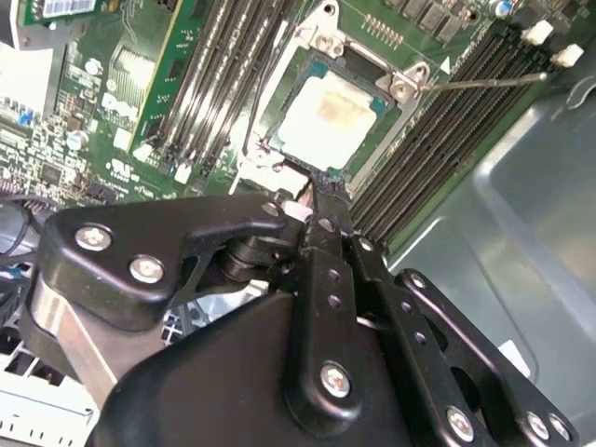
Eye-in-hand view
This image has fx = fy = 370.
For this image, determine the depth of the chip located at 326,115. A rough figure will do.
0.20 m
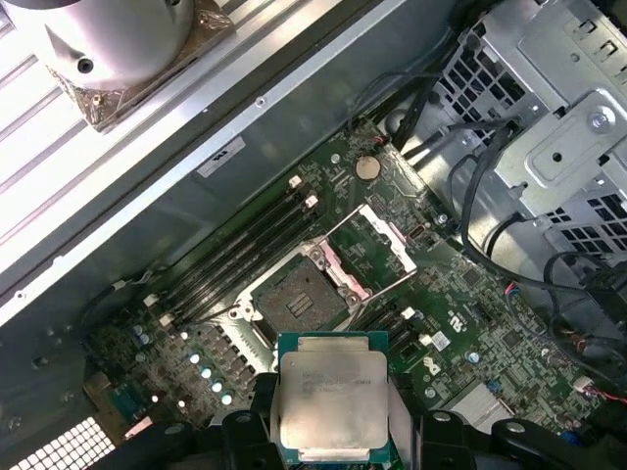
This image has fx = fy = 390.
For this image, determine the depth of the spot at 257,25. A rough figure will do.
0.35 m
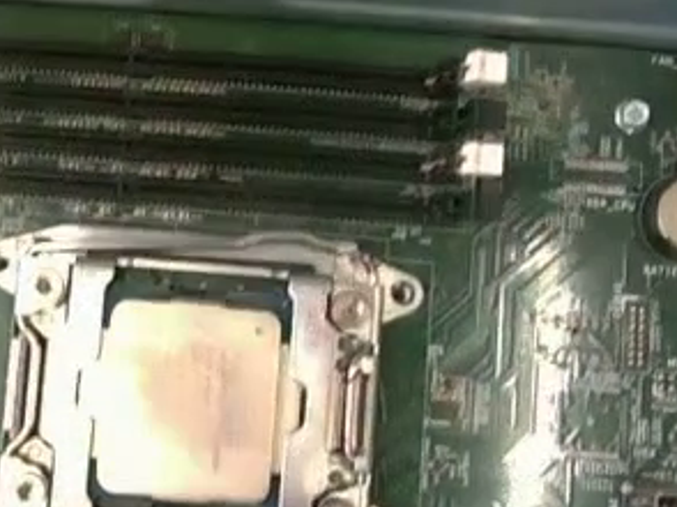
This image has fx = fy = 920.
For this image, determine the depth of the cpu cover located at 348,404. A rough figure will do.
0.21 m
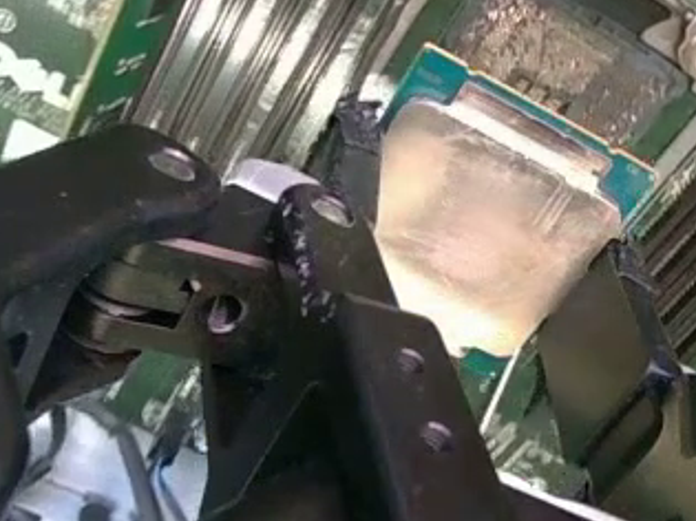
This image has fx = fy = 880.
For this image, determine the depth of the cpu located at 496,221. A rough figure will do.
0.14 m
